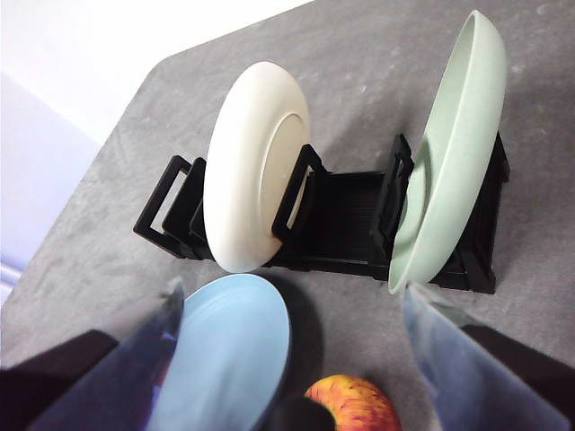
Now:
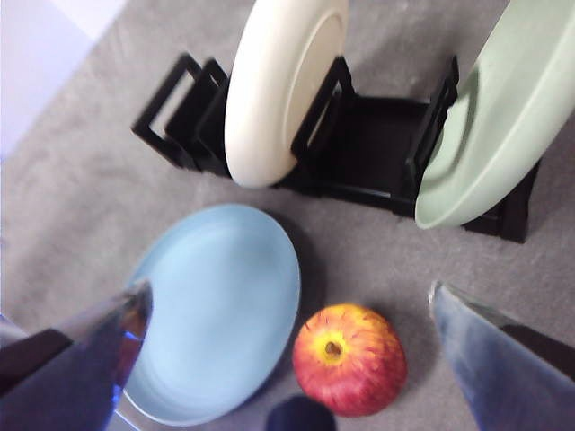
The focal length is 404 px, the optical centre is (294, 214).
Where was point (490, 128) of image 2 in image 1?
hidden
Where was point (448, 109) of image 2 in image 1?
[409, 177]
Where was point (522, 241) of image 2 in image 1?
[492, 292]
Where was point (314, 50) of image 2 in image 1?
[278, 148]
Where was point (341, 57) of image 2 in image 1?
[308, 145]
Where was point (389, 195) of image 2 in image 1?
[366, 262]
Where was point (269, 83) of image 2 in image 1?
[237, 186]
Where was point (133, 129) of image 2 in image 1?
[135, 230]
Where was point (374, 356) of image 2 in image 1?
[362, 424]
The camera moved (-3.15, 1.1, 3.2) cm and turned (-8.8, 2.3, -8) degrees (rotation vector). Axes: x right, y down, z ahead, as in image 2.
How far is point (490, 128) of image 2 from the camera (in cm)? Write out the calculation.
Match in image 1: hidden, so can't triangulate
Depth ≈ 29.2 cm
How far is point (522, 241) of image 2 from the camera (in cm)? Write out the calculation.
Match in image 1: (492, 292)
Lens distortion: small
Corrected for the turn = (492, 292) rotated by (8.8, -2.3, 8) degrees = (460, 253)
Shift in x = 460 − 522 = -62 px
Pixels from centre = 460 − 294 = 166 px
Depth = (focal length × move right − pixels from centre × move ahead) ÷ shift = (404 × (-3.15) − 166 × 3.2) ÷ (-62) = (-1272.6 − 531.2) ÷ (-62) = -1803.8 ÷ (-62) = 29.1 cm
